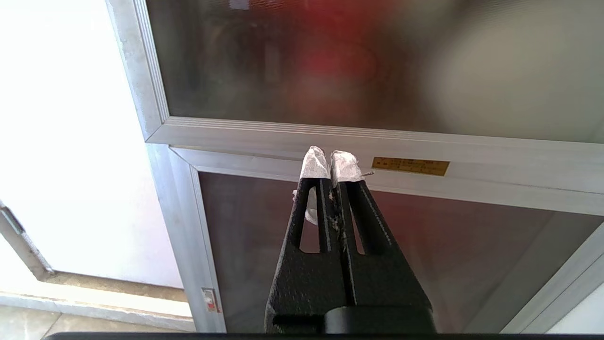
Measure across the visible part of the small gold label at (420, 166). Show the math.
Physical size ≈ 9.0 cm
Endpoints: (372, 163), (447, 169)
Size in the image = √((447 - 372)² + (169 - 163)²) = 75 px
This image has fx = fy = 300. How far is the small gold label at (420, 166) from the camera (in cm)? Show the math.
Depth = focal length · physical size / size in the image = 300 · 9.0 / 75 = 36.0 cm
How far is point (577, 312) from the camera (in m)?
0.492
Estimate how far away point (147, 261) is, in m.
0.941
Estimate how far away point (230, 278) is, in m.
0.556
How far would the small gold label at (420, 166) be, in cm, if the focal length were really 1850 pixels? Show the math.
Depth = focal length · physical size / size in the image = 1850 · 9.0 / 75 = 222.0 cm
